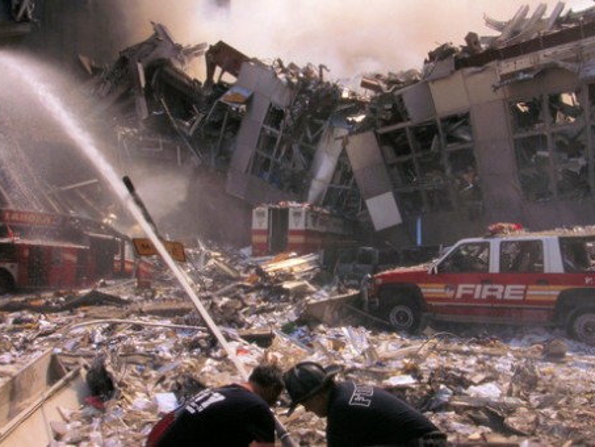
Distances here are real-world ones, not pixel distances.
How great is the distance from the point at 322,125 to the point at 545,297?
15702mm

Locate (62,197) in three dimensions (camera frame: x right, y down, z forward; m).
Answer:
(-8.78, -0.96, 23.27)

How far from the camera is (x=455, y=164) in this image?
18.8m

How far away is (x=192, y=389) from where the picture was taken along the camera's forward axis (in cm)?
647

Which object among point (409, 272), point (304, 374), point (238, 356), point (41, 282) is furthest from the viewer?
point (41, 282)

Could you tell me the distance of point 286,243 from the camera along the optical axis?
19.4 meters

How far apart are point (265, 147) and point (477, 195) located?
9.42 m

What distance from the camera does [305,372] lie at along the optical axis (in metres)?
2.85

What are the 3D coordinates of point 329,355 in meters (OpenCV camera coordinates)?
(0.43, 1.80, 8.40)

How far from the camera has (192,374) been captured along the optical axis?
22.9 feet

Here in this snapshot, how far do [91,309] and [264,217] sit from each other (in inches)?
318

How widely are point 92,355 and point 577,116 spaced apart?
47.5ft

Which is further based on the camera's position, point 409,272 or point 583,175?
point 583,175

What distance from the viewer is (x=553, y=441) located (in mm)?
5093

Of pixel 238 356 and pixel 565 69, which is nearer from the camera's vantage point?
pixel 238 356

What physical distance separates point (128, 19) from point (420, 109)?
95.3 feet

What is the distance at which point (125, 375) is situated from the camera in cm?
701

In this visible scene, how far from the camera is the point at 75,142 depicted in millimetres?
25218

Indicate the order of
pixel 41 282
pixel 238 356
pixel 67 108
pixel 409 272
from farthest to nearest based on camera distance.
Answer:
1. pixel 67 108
2. pixel 41 282
3. pixel 409 272
4. pixel 238 356

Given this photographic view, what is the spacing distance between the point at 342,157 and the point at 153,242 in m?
15.8

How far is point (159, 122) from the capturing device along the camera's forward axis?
1034 inches

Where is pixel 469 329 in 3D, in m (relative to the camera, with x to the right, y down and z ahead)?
(2.88, 1.77, 10.25)

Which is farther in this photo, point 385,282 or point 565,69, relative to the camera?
point 565,69
